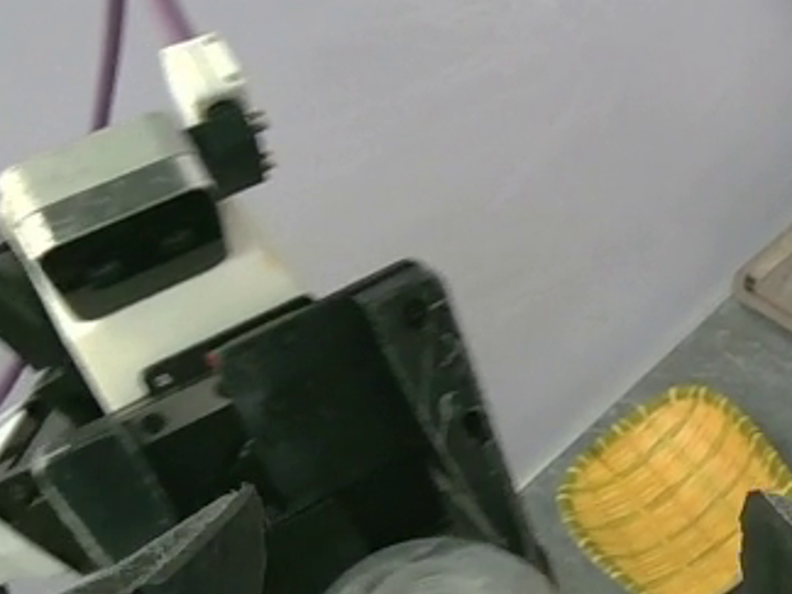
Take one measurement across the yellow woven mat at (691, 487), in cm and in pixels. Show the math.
True size ≈ 16.3 cm
Edges: (607, 572), (755, 423)
Size in pixels = √((755 − 607)² + (572 − 423)²) = 210 px
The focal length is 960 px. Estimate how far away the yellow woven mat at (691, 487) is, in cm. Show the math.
Depth = focal length × true size / size in pixels = 960 × 16.3 / 210 = 74.5 cm
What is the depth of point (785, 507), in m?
0.13
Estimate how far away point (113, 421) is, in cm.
22.5
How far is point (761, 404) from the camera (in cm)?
80.2
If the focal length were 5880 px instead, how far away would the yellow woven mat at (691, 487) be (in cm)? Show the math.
Depth = focal length × true size / size in pixels = 5880 × 16.3 / 210 = 456.4 cm
